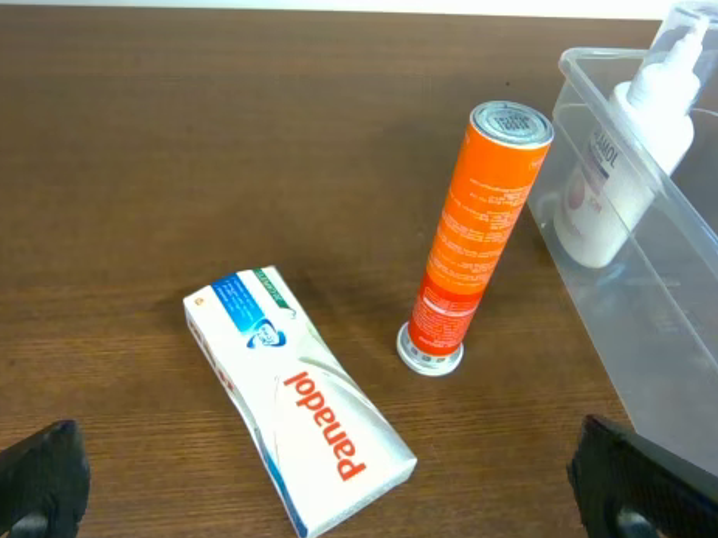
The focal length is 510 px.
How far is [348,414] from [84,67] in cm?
40.5

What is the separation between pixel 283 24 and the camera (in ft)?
1.738

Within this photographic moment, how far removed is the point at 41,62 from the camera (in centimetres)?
43.0

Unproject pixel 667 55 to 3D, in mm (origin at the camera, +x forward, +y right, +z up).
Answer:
(244, 146, 102)

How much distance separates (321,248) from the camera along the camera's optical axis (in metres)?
0.312

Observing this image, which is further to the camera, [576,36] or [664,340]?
[576,36]

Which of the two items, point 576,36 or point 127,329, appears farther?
point 576,36

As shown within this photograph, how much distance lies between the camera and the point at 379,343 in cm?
27.0

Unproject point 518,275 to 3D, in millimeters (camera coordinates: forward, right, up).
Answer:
(316, 98, -4)

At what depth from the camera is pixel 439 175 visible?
37.6 cm

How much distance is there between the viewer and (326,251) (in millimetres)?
310

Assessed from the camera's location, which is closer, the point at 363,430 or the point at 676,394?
the point at 363,430

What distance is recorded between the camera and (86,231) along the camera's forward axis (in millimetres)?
301

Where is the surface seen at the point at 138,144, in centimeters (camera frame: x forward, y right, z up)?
(36.3, -16.3, 9.2)

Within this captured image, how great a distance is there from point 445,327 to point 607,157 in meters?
0.137

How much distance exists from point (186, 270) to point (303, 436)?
136 millimetres

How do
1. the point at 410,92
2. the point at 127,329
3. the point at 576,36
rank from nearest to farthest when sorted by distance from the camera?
the point at 127,329, the point at 410,92, the point at 576,36

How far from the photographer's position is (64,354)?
0.243 metres

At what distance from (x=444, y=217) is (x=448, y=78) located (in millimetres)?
329

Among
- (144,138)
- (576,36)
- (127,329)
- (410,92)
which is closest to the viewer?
(127,329)

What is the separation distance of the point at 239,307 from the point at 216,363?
0.092ft

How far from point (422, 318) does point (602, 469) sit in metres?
0.151

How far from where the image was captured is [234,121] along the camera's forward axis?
39.7 cm
